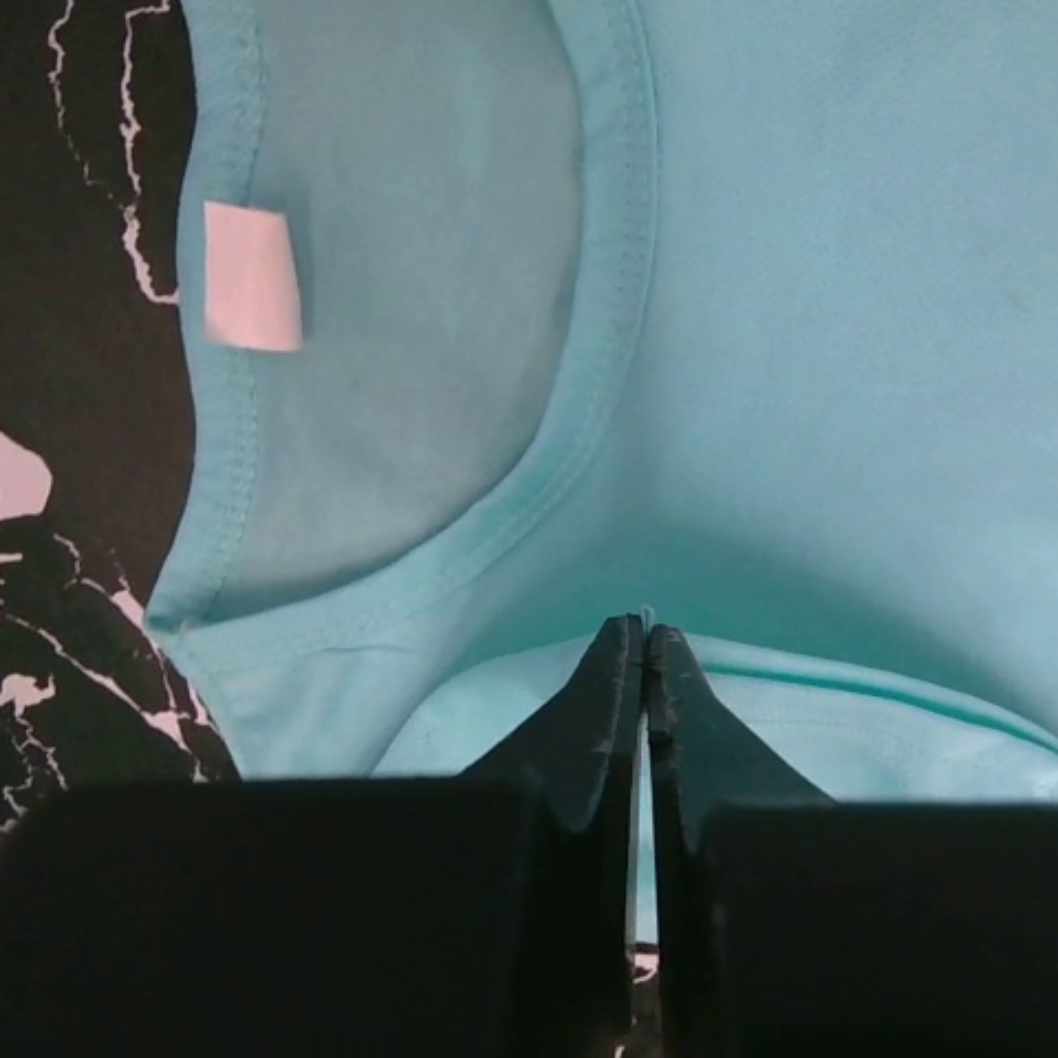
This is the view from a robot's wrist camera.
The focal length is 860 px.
Prompt: Say the small white tag at pixel (252, 287) is blown rightward. Does it drift toward the middle or the edge of the image?
Response: the middle

Prompt: Which half of the photo should I crop off to remove the part of the turquoise t-shirt at pixel (900, 342), right or left?
Response: right

